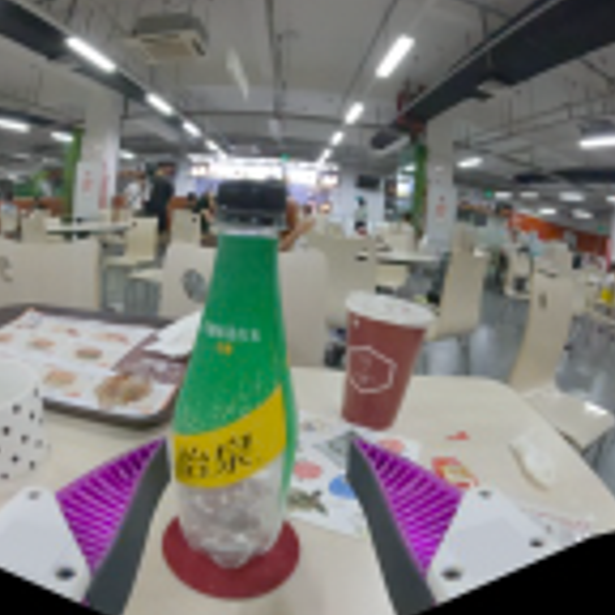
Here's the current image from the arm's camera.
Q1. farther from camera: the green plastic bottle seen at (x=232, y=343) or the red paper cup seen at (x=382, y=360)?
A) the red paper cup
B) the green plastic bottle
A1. A)

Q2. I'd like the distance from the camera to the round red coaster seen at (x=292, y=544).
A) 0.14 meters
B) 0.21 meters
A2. B)

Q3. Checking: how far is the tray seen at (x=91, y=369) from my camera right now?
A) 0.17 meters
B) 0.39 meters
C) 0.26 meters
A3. B)

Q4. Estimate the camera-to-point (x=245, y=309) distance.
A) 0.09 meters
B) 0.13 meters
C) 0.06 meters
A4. B)

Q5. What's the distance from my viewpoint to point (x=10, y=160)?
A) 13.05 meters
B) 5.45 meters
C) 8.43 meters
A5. B)

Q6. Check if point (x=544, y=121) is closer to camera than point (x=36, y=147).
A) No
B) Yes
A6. B)

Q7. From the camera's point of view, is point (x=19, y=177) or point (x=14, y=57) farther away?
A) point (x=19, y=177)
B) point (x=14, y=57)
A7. A)

